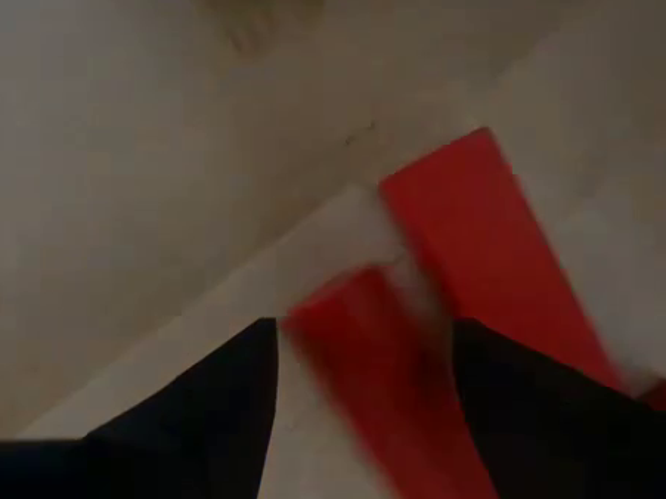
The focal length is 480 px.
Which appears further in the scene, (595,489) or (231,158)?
(231,158)

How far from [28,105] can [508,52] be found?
130 millimetres

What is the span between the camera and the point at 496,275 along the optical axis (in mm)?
115

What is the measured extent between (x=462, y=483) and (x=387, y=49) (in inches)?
4.50

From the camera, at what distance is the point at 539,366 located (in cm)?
7.9

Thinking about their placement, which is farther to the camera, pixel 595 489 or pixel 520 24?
pixel 520 24

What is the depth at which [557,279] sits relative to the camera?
0.116 meters

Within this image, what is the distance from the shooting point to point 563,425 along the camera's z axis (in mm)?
67

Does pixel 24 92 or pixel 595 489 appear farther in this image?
pixel 24 92

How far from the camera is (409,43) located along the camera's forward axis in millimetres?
131

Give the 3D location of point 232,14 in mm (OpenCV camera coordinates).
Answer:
(-27, -63, 128)

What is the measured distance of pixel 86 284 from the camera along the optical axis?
0.125 m

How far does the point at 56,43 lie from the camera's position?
0.126 m

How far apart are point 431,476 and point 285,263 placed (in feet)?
0.213

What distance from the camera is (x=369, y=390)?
0.118 m

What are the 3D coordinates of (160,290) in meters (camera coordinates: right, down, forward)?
(-0.046, 0.011, 0.126)

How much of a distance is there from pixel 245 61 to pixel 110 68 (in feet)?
0.119

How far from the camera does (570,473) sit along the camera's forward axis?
65 millimetres

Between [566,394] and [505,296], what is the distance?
47 mm

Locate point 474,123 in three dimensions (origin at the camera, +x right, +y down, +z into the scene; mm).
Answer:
(39, -34, 131)

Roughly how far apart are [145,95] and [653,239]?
0.145 meters
